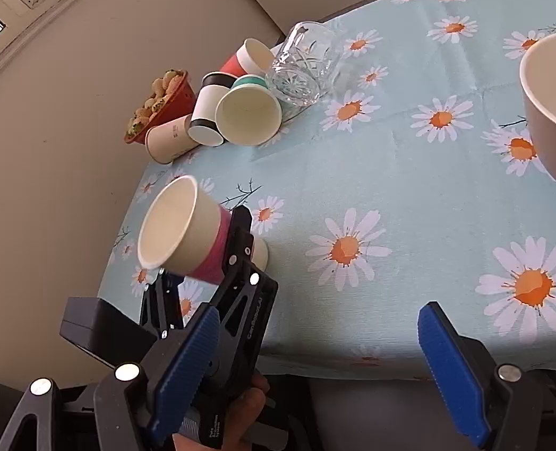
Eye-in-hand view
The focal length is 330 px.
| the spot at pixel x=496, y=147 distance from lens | 18.7 cm |
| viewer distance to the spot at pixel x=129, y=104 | 88.6 cm |
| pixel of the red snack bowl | x=160, y=101 |
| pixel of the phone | Not in view |
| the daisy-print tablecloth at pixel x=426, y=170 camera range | 21.9 cm |
